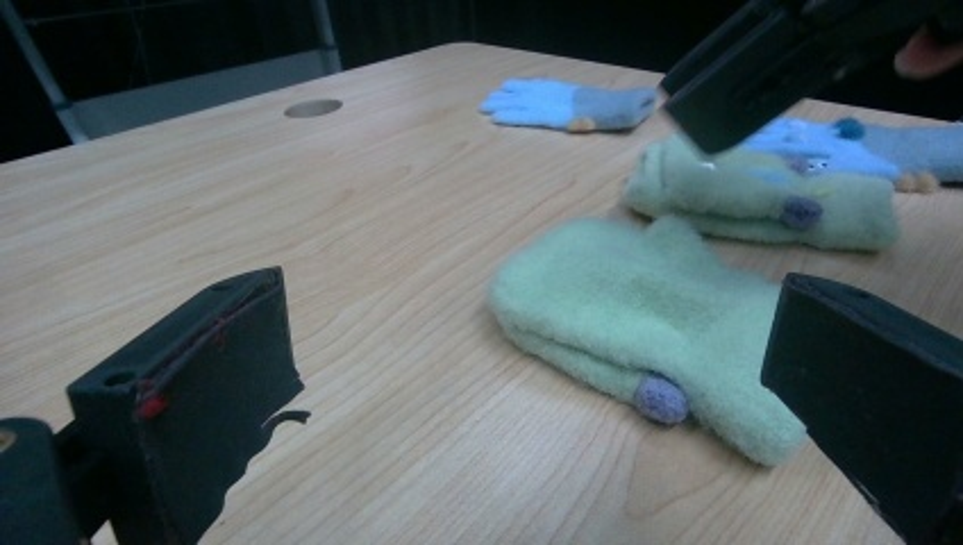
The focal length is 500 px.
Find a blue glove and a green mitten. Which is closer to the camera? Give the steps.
Blue glove: at (532, 103), depth ≈ 37.6 cm
Green mitten: at (616, 300), depth ≈ 16.6 cm
Compare the depths: 16.6 < 37.6
Answer: green mitten
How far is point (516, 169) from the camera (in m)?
0.30
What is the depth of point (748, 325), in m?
0.15
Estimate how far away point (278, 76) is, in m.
1.56
